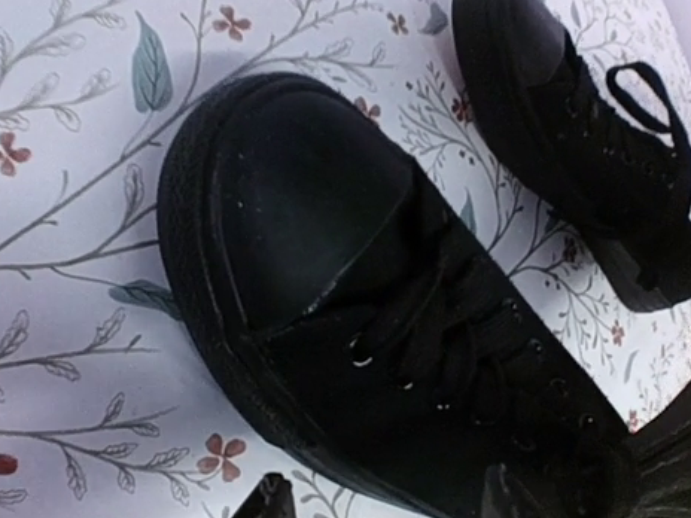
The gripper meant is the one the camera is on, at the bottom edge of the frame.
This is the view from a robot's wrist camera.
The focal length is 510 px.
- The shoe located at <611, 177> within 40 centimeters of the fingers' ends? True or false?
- true
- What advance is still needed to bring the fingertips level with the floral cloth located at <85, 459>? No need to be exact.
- 1 centimeter
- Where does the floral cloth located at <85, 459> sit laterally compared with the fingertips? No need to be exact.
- left: 8 centimeters
